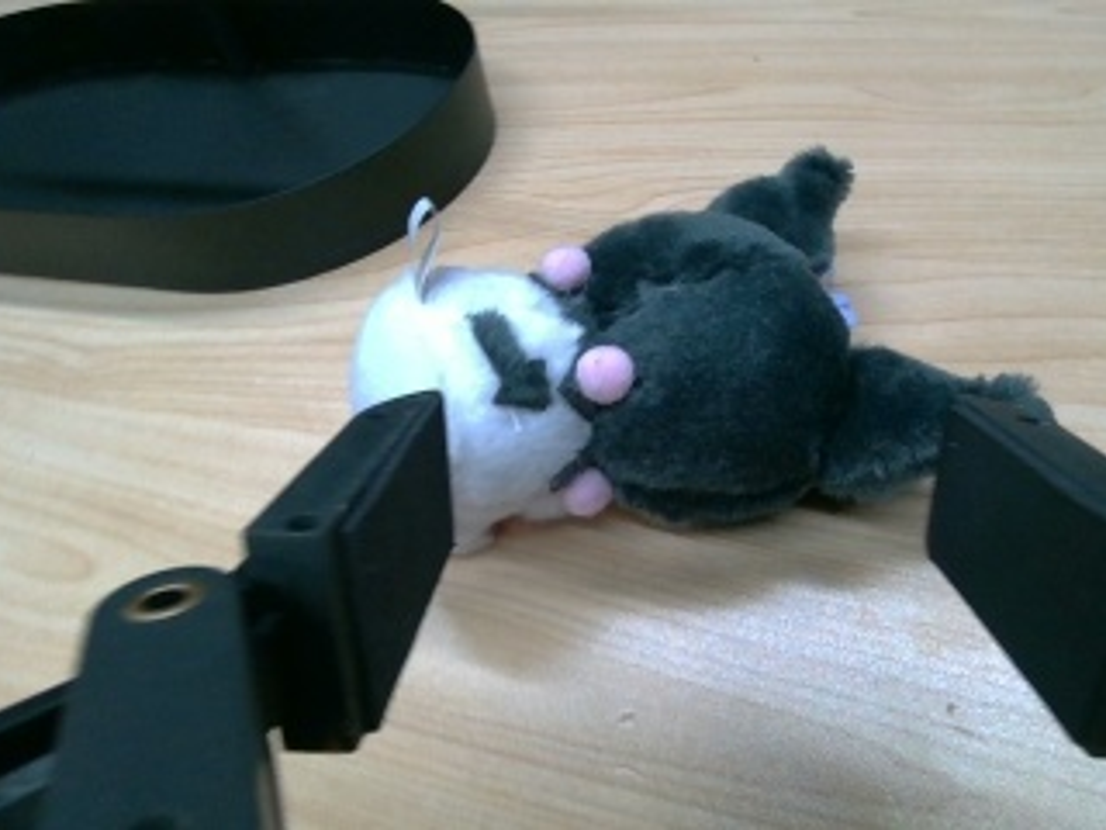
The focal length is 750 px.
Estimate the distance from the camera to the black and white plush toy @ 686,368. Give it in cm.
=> About 13.5 cm.
